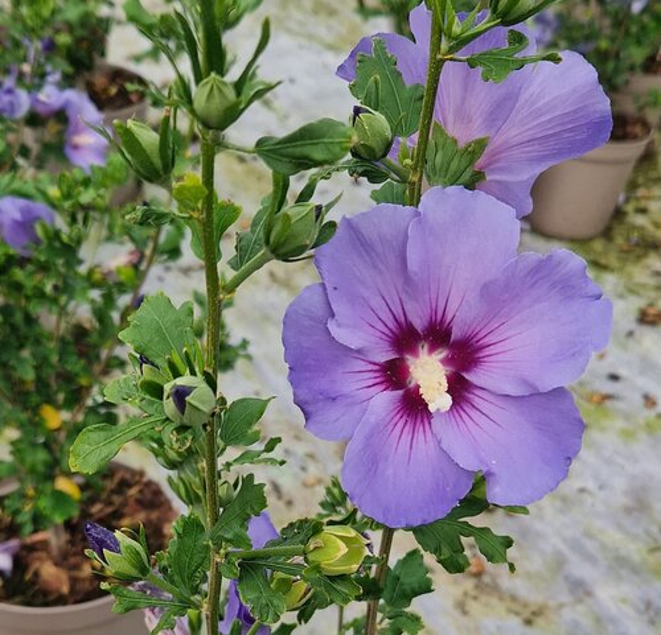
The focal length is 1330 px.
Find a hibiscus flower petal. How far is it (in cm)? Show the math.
Pixel: (533, 325)
Endpoints: (463, 371), (595, 284)
Apparent size = sqrt((595 - 463)^2 + (371 - 284)^2) = 158 px
Real size: about 4.9 cm
Distance = focal length * real size / apparent size = 1330 * 4.9 / 158 = 41.2 cm
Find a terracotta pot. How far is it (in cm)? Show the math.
Pixel: (583, 190)
Endpoints: (536, 230), (651, 133)
Apparent size = sqrt((651 - 536)^2 + (230 - 133)^2) = 150 px
Real size: about 15.2 cm
Distance = focal length * real size / apparent size = 1330 * 15.2 / 150 = 134.8 cm
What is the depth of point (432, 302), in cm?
42.8
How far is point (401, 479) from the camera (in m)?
0.408
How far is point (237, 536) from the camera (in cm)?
43.1
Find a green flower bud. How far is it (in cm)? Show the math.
Pixel: (142, 151)
Endpoints: (118, 120), (161, 182)
Apparent size = sqrt((161 - 118)^2 + (182 - 120)^2) = 75 px
Real size: about 2.2 cm
Distance = focal length * real size / apparent size = 1330 * 2.2 / 75 = 39.0 cm
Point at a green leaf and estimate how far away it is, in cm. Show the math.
Pixel: (306, 147)
Endpoints: (261, 157), (352, 135)
Apparent size = sqrt((352 - 261)^2 + (157 - 135)^2) = 94 px
Real size: about 2.6 cm
Distance = focal length * real size / apparent size = 1330 * 2.6 / 94 = 36.8 cm
